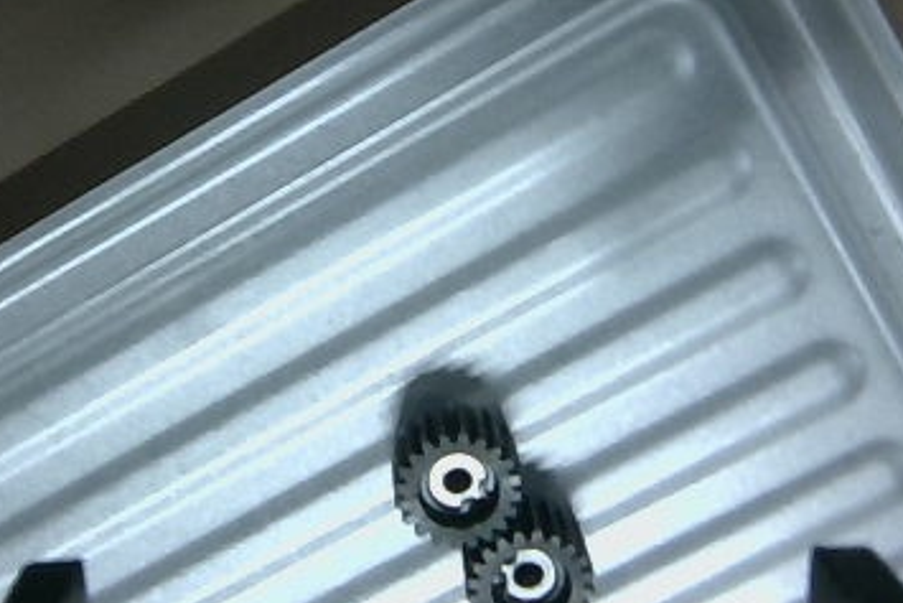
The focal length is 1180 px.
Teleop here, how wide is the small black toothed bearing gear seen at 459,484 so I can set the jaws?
Just about 2.0 centimeters.
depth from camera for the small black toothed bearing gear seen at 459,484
Looks like 20.0 centimeters.
